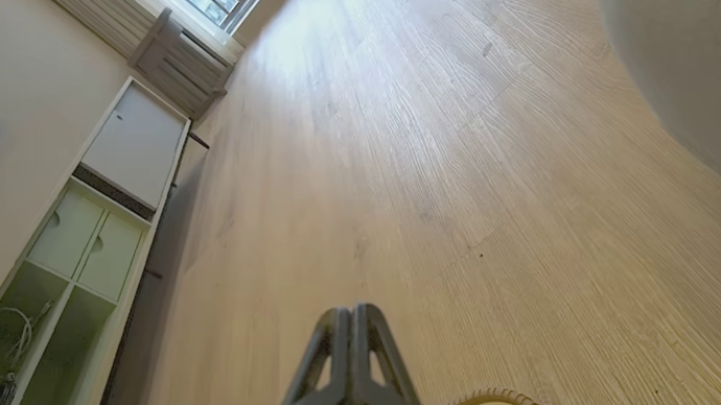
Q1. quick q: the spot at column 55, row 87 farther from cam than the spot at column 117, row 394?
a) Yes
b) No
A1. a)

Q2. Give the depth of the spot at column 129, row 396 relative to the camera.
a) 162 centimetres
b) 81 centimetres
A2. a)

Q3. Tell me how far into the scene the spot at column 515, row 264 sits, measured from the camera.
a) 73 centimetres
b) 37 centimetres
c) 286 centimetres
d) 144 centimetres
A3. a)

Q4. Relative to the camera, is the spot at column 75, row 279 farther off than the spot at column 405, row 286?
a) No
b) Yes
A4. b)

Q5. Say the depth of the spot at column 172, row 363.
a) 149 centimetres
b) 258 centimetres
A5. a)

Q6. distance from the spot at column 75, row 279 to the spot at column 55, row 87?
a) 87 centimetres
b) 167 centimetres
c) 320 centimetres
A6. b)

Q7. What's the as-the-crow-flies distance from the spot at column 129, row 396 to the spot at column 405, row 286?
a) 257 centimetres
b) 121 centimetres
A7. b)

